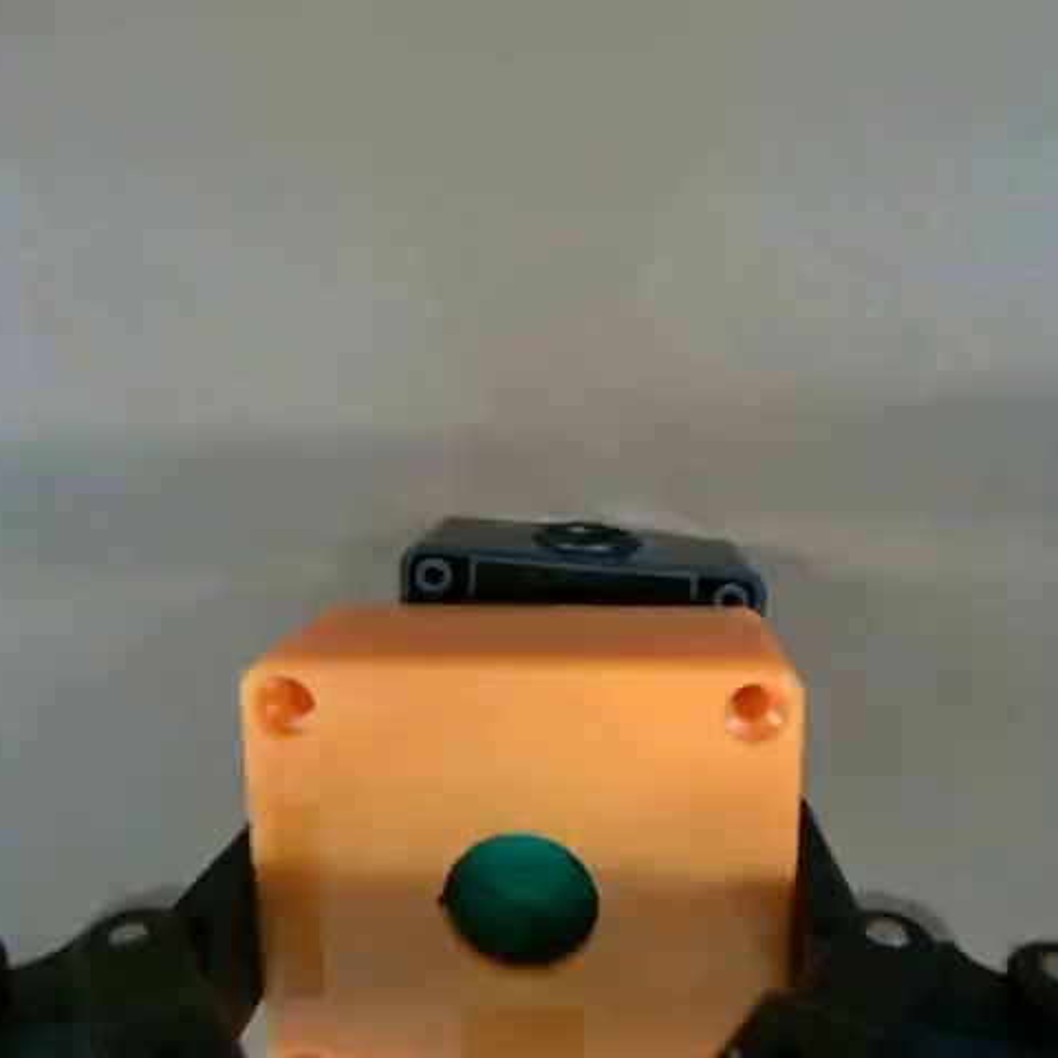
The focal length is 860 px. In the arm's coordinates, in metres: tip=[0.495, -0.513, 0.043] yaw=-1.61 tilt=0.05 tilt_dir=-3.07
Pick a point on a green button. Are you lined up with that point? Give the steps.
Green button: at (519, 898)
Going straight down, the gripper lands at: (542, 818)
Error right in the image ≈ 0.000 m
Error up in the image ≈ 0.008 m (measured parallel to the ground, though from here the point appears below the landing spot)
Image right, in the arm's axes = (cos(yaw), sin(yaw)) = (cos(-1.61), sin(-1.61)) = (-0.039, -0.999)
Image up, in the arm's axes = (-sin(yaw), cos(yaw)) = (0.999, -0.039)
Move = error right × image right + error up × image up = 0.000 × (-0.039, -0.999) + 0.008 × (0.999, -0.039) = (0.008, 0.000) m
New position = tip + move = (0.495, -0.513) + (0.008, 0.000) = (0.503, -0.513) m
Length of the move = √(0.008² + 0.000²) = 0.008 m
Lined up (within 0.02 m)? 0.008 < 0.02, so yes
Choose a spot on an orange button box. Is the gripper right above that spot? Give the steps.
Orange button box: at (523, 759)
Going straight down, the gripper lands at: (542, 818)
Error right in the image ≈ 0.001 m
Error up in the image ≈ 0.028 m
Image right, in the arm's axes = (cos(yaw), sin(yaw)) = (cos(-1.61), sin(-1.61)) = (-0.039, -0.999)
Image up, in the arm's axes = (-sin(yaw), cos(yaw)) = (0.999, -0.039)
Move = error right × image right + error up × image up = 0.001 × (-0.039, -0.999) + 0.028 × (0.999, -0.039) = (0.028, -0.002) m
New position = tip + move = (0.495, -0.513) + (0.028, -0.002) = (0.523, -0.515) m
Length of the move = √(0.028² + (-0.002)²) = 0.028 m
Lined up (within 0.02 m)? 0.028 ≥ 0.02, so no
